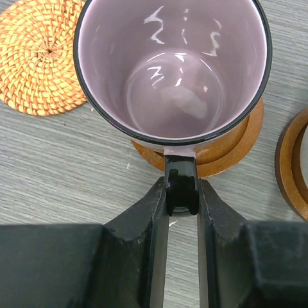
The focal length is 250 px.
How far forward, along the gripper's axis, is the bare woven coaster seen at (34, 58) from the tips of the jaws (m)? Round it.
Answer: 0.11 metres
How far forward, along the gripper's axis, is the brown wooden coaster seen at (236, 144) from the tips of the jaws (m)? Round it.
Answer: 0.05 metres
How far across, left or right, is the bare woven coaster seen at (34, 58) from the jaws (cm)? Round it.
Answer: left: 12 centimetres
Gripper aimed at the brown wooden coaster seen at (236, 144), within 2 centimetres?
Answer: nope
